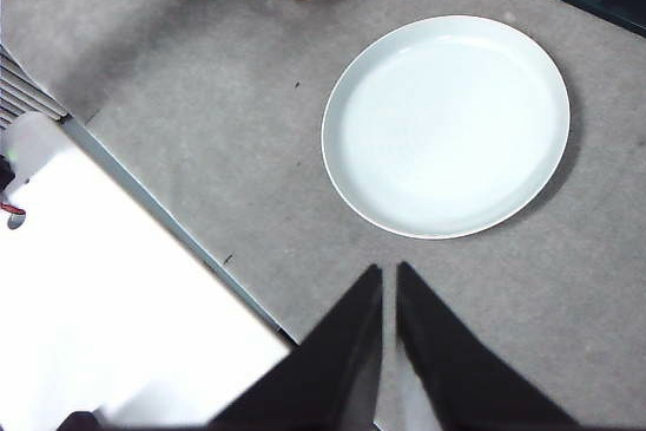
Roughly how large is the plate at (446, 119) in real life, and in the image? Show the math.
Actual span ≈ 18.5 cm
Opposite edges: (322, 127), (568, 127)
Span in pixels = 568 − 322 = 246 px
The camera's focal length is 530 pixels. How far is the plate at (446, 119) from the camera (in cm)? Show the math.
Depth = focal length × actual span / span in pixels = 530 × 18.5 / 246 = 39.9 cm
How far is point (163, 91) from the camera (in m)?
0.504
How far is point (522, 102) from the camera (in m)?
0.397
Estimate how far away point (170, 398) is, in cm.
37.9
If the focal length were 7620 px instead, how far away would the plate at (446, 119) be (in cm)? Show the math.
Depth = focal length × actual span / span in pixels = 7620 × 18.5 / 246 = 573.0 cm
